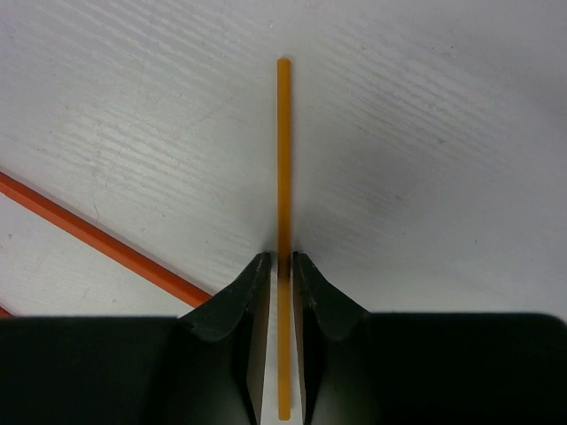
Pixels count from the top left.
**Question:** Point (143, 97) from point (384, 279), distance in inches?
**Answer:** 4.7 inches

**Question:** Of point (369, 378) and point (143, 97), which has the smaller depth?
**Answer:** point (369, 378)

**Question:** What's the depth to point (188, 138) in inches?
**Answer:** 4.8 inches

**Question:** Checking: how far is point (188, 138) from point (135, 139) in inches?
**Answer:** 0.8 inches

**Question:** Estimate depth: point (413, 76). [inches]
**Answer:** 4.4 inches

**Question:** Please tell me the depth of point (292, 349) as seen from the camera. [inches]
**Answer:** 6.6 inches

